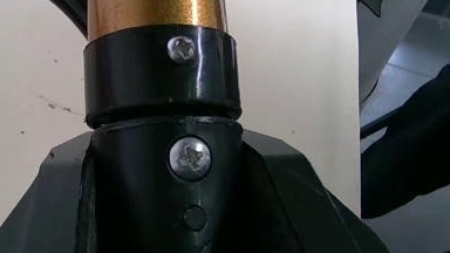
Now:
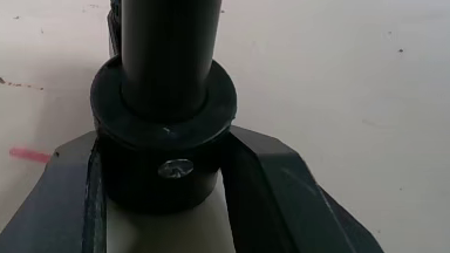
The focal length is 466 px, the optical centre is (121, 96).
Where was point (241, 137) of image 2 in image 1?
on the gripper
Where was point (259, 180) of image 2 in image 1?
on the gripper
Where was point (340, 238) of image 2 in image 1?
on the gripper
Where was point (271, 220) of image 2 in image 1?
on the gripper
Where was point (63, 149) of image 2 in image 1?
on the gripper
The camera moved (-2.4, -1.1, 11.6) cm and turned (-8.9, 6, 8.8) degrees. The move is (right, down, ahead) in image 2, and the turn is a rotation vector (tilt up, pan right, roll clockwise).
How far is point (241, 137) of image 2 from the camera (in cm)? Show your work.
In image 1: it moves with the camera, so can't triangulate
Depth ≈ 8.6 cm
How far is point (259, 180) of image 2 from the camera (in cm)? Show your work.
In image 1: it moves with the camera, so can't triangulate
Depth ≈ 7.3 cm
